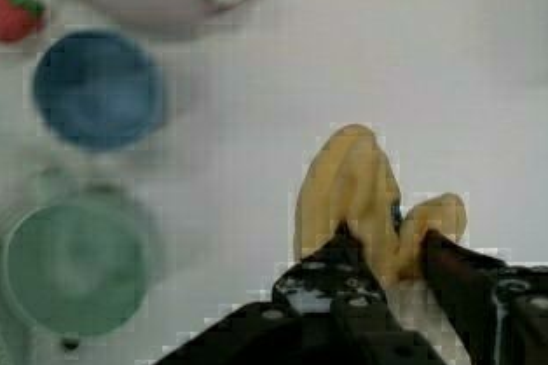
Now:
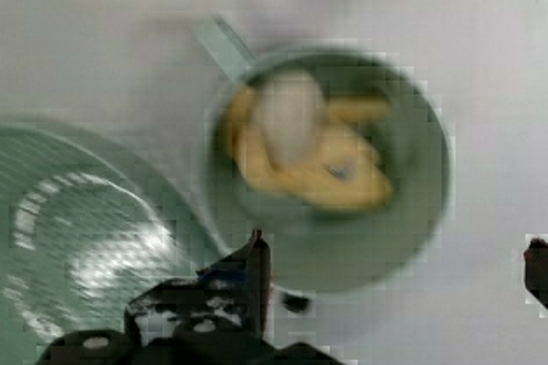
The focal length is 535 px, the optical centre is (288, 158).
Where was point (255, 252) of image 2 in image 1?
on the gripper
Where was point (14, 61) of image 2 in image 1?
out of view
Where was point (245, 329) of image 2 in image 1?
on the gripper
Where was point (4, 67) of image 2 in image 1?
out of view
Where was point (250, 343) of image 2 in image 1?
on the gripper
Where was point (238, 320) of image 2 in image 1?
on the gripper
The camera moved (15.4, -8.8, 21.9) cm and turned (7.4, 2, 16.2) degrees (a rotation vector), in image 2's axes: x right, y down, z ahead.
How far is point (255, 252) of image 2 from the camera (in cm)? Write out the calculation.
In image 1: it moves with the camera, so can't triangulate
Estimated depth ≈ 14.3 cm
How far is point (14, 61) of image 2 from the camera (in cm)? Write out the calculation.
In image 1: out of view, so can't triangulate
Estimated depth ≈ 33.8 cm
